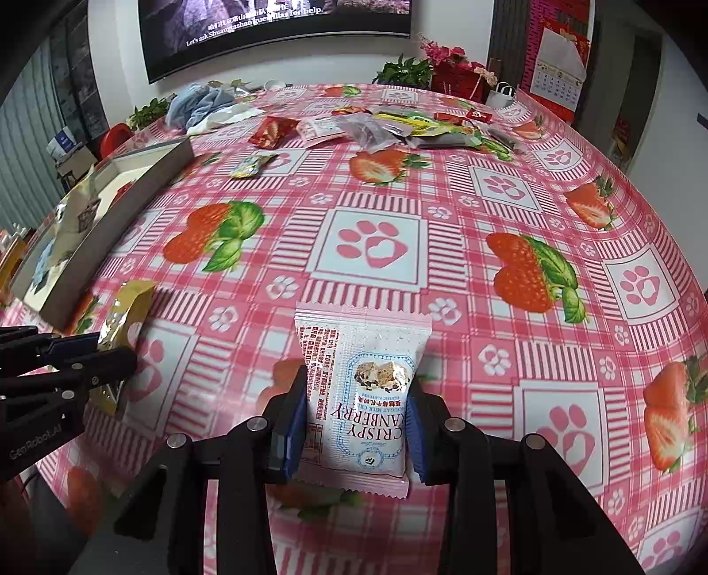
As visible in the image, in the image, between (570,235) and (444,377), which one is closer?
(444,377)

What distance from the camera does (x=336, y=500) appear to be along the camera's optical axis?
9.6 centimetres

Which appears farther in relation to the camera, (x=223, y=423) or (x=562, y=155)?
(x=562, y=155)

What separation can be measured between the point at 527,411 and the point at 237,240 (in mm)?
218

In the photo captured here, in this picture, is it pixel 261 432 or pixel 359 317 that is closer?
pixel 261 432

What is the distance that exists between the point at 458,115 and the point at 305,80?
1421mm

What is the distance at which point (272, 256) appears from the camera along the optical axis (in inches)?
6.92

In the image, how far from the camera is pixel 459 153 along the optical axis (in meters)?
0.28

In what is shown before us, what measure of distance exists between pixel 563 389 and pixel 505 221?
0.477 feet

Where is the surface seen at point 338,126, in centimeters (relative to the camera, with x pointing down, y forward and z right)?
(-21.3, 28.0, -2.2)

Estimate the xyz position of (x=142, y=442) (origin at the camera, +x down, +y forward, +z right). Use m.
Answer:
(0.077, 0.101, -0.118)

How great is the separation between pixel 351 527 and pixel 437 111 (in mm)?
560

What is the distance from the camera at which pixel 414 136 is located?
0.900ft

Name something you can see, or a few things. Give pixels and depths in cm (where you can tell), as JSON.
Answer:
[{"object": "yellow packet", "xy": [124, 322], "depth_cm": 12.2}, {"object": "red flower basket", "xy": [459, 74]}]

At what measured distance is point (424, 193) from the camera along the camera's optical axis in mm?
222

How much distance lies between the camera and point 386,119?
0.969 feet

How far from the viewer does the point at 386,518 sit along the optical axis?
0.296 ft

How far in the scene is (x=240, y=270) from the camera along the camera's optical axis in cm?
17.0
